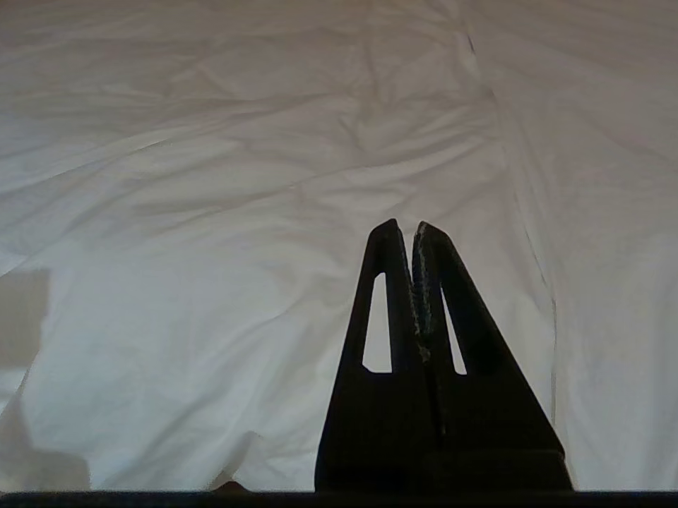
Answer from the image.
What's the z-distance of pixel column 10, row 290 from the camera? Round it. Maybe 41 cm.
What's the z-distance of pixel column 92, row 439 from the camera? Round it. Maybe 37 cm.
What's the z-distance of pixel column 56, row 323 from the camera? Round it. Maybe 39 cm.
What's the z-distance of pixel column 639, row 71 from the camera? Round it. Maybe 49 cm.
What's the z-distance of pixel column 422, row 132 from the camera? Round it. Maybe 54 cm.
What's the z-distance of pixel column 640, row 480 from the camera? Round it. Maybe 29 cm.
